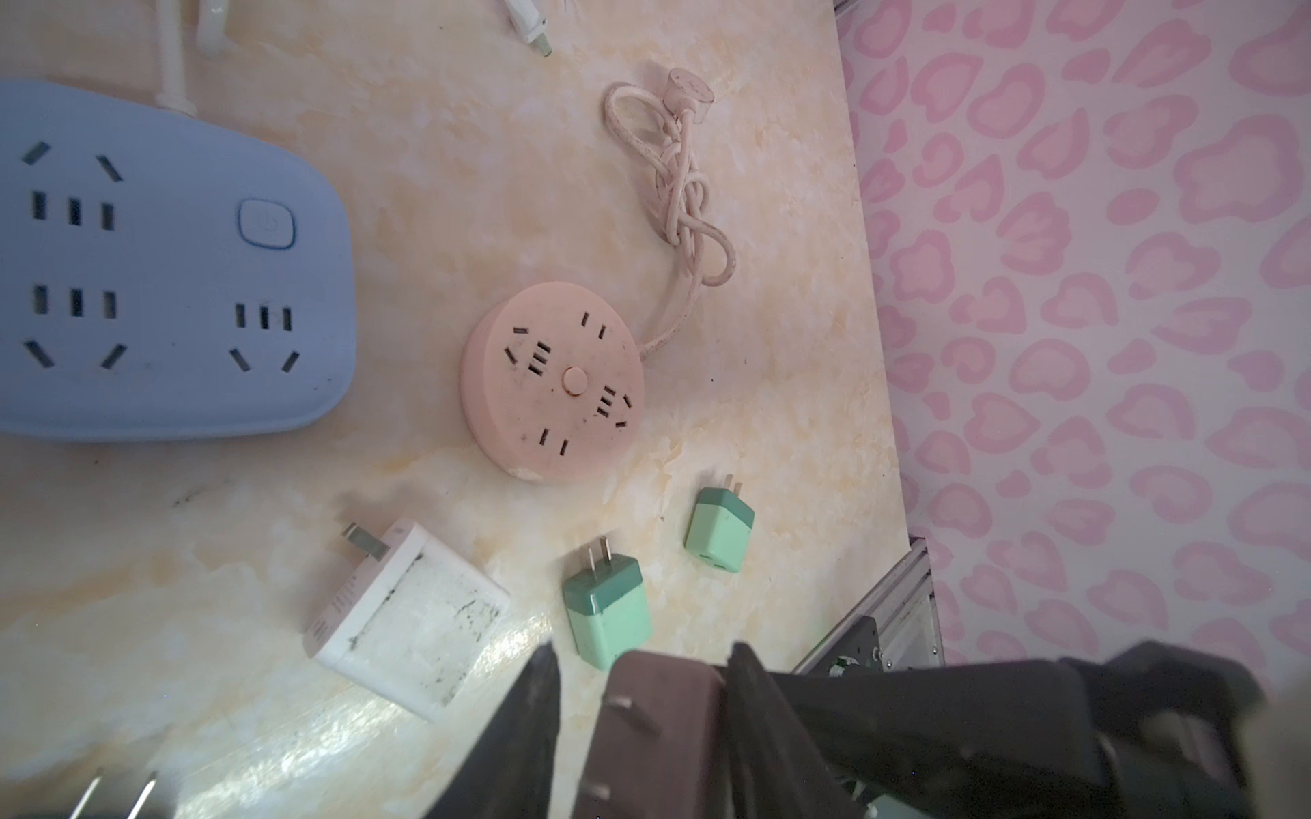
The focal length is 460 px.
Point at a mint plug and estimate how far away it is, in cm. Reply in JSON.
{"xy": [609, 612], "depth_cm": 24.7}
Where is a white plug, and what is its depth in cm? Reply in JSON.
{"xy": [407, 622], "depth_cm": 17.8}
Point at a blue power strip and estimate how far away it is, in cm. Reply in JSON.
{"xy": [162, 271], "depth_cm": 14.2}
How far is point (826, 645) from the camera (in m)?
0.438
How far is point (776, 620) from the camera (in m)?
0.391
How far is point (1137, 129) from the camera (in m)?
0.460
